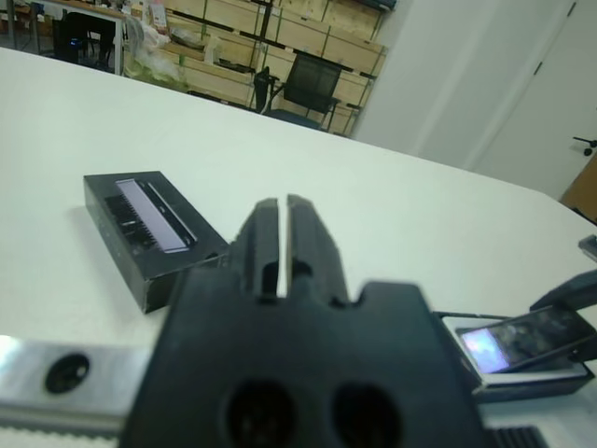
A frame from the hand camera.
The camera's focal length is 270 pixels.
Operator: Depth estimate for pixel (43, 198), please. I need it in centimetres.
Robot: 19.5 cm.
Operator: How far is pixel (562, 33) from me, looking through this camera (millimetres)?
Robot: About 2130 mm.
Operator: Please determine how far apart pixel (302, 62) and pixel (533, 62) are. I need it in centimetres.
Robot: It's about 202.1 cm.
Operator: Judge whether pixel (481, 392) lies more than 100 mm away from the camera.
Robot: Yep
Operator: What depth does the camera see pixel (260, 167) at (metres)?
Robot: 0.358 m.
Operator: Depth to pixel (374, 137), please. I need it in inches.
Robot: Estimated at 106.3 in.
